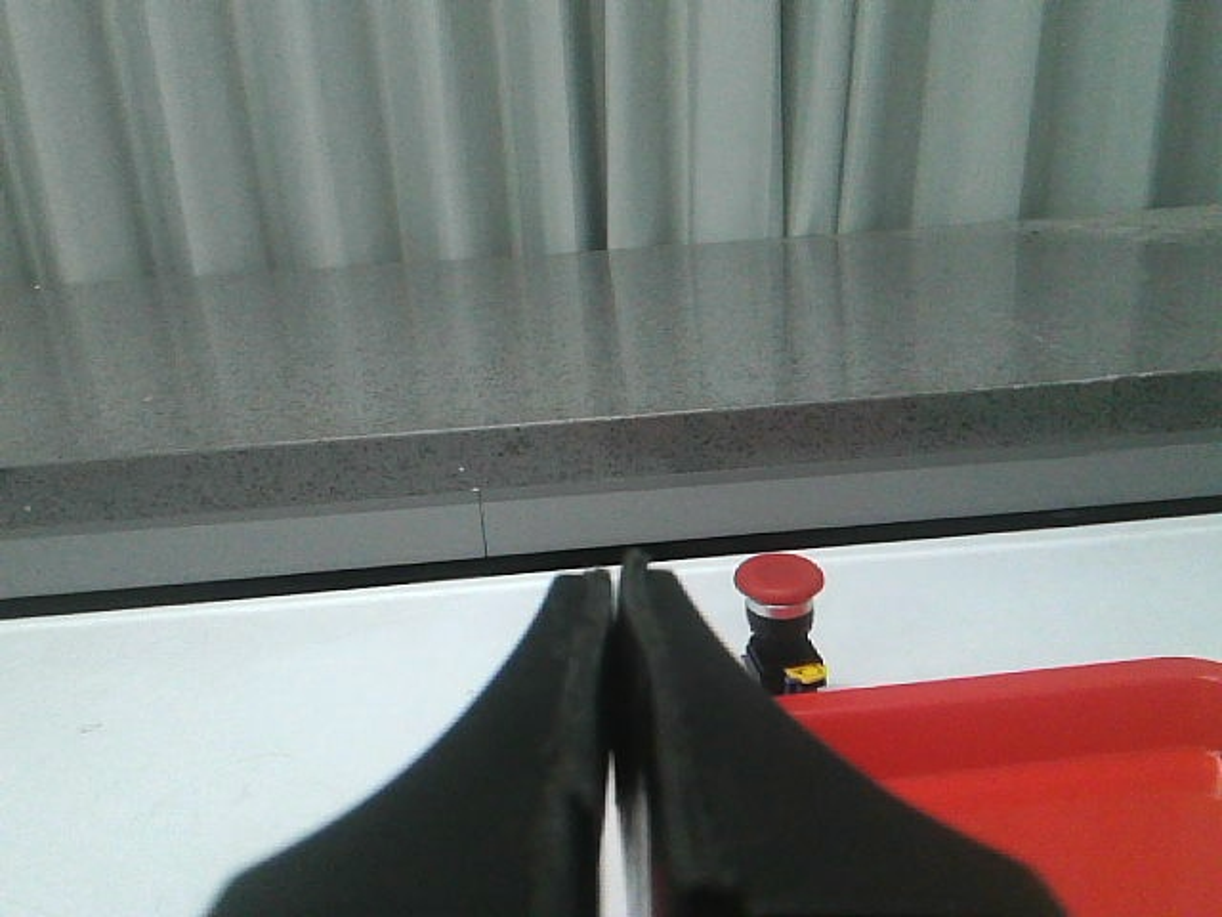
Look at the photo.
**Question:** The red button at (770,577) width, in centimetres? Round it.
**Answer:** 4 centimetres

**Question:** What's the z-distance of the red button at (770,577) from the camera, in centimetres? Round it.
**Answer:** 41 centimetres

